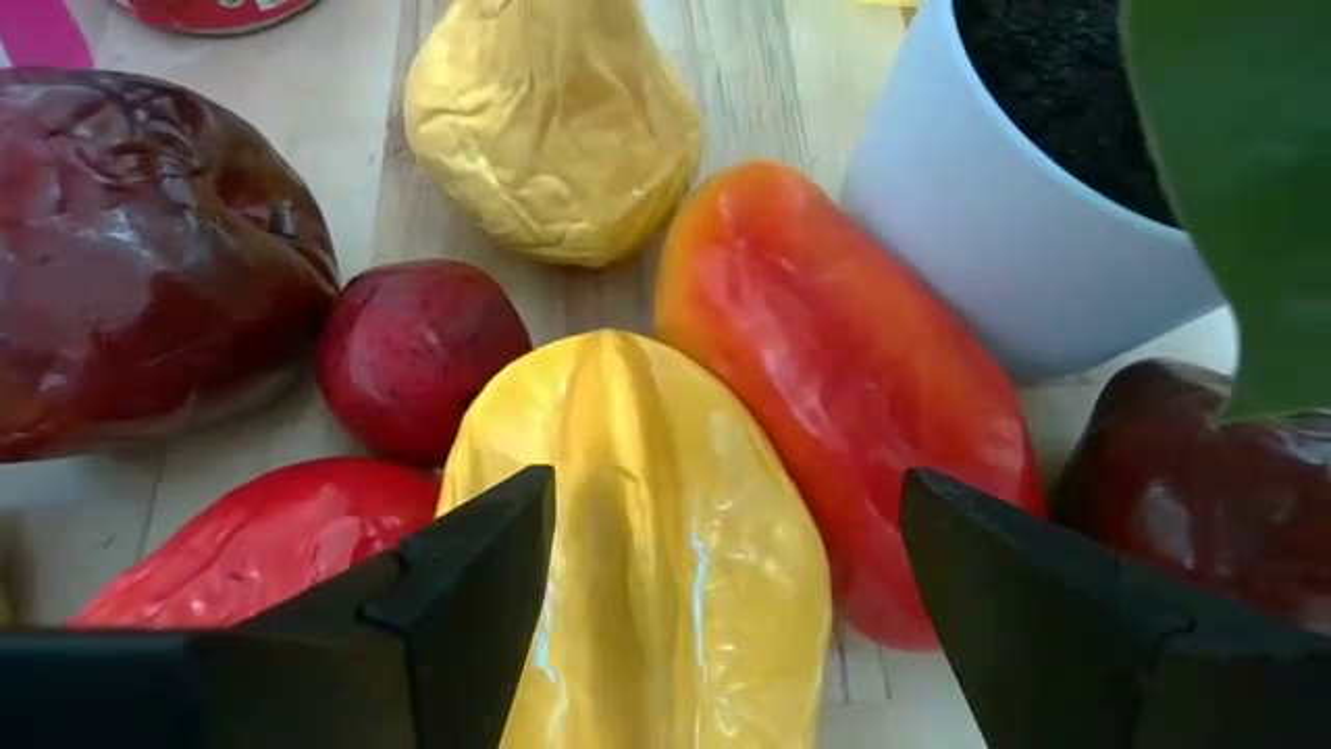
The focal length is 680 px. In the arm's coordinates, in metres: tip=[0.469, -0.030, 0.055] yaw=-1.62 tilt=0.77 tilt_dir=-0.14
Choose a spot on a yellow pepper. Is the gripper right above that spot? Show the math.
Yellow pepper: pixel (633, 544)
Where the gripper would land: (720, 507)
Offset right in the image ≈ -0.016 m
Offset up in the image ≈ -0.008 m
Image right, in the arm's axes = (cos(yaw), sin(yaw)) = (cos(-1.62), sin(-1.62)) = (-0.049, -0.999)
Image up, in the arm's axes = (-sin(yaw), cos(yaw)) = (0.999, -0.049)
Move = offset right · image right + offset up · image up = -0.016 · (-0.049, -0.999) + (-0.008) · (0.999, -0.049) = (-0.007, 0.016) m
New position = tip + move = (0.469, -0.030) + (-0.007, 0.016) = (0.462, -0.014) m
Length of the move = √((-0.007)² + 0.016²) = 0.017 m
Lined up (within 0.02 m)? 0.017 < 0.02, so yes
